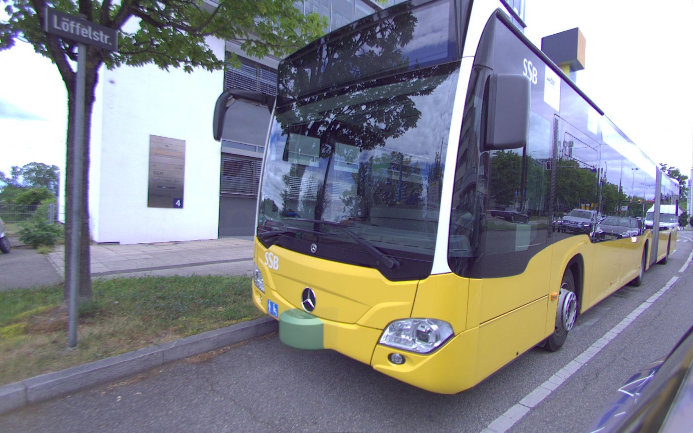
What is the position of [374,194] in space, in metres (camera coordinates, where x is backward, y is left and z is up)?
(-3.13, -0.29, 0.15)

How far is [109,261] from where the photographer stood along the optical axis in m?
7.15

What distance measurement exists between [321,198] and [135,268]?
13.6 ft

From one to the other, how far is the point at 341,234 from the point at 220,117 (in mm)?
1940

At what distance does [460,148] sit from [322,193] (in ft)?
8.73

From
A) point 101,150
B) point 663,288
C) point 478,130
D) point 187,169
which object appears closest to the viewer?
point 478,130

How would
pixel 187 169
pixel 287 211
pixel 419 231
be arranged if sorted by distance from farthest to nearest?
pixel 187 169 > pixel 287 211 > pixel 419 231

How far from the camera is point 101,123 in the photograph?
942cm

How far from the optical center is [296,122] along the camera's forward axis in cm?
398

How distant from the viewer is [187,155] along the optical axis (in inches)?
432

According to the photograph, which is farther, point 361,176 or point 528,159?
point 361,176

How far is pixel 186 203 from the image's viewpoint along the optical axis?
11.0 m

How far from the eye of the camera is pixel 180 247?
9.19m

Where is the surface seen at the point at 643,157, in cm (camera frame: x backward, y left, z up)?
(-680, -573, 101)

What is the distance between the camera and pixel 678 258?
530 inches

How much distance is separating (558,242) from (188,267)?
20.1 ft

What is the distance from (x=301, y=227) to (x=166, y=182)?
8.82 m

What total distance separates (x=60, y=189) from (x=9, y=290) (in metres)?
17.9

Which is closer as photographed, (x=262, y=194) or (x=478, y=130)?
(x=478, y=130)

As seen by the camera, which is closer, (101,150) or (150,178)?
(101,150)

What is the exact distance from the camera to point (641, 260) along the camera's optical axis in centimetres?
721

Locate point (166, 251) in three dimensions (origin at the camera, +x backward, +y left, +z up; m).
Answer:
(-8.58, 4.19, -0.90)

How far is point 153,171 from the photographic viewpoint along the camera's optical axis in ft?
33.8
